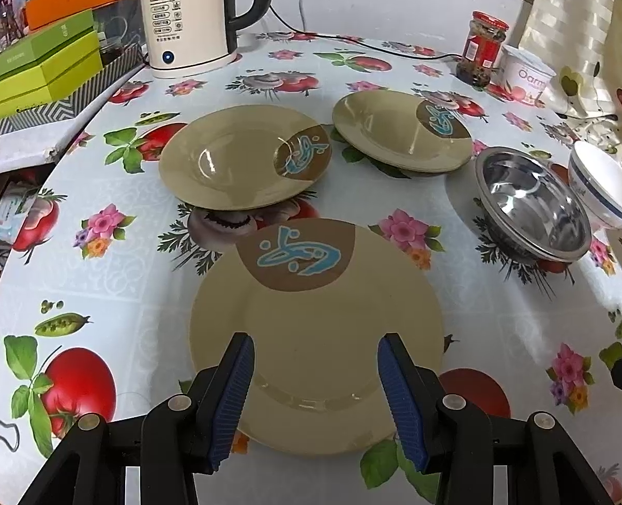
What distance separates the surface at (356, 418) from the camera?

149 millimetres

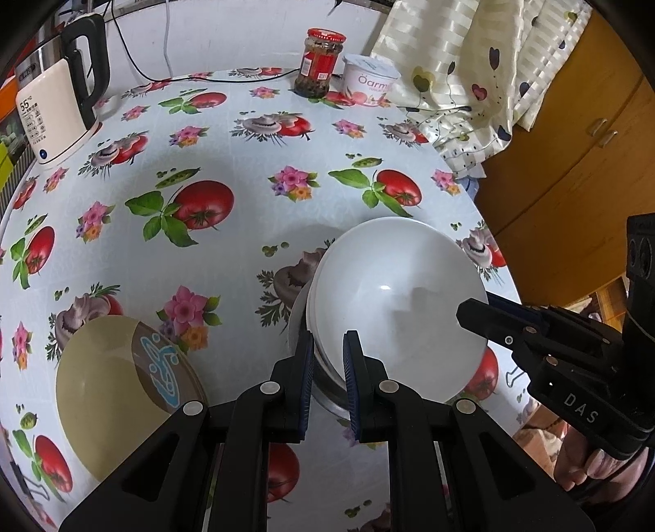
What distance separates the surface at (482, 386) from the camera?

222 millimetres

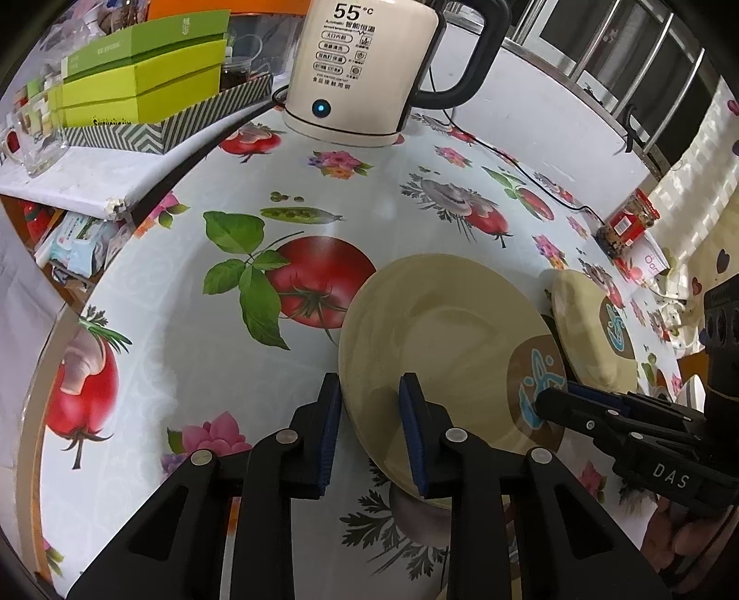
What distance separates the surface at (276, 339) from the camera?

138 millimetres

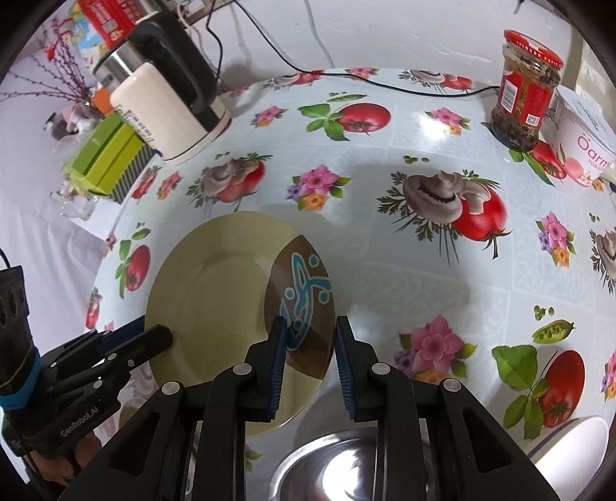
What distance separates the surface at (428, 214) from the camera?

175 millimetres

